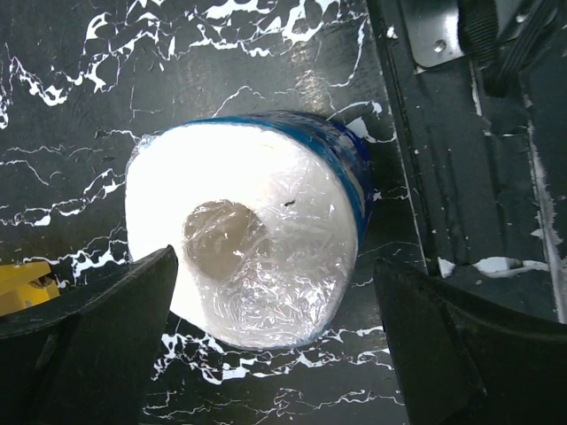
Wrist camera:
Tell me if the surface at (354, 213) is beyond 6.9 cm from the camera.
Yes

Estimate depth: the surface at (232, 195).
~13.7 cm

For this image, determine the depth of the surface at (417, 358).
~9.9 cm

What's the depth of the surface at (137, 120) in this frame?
~27.4 cm

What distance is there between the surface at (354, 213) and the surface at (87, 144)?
~26.2 cm

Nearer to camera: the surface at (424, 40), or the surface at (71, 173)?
The surface at (424, 40)

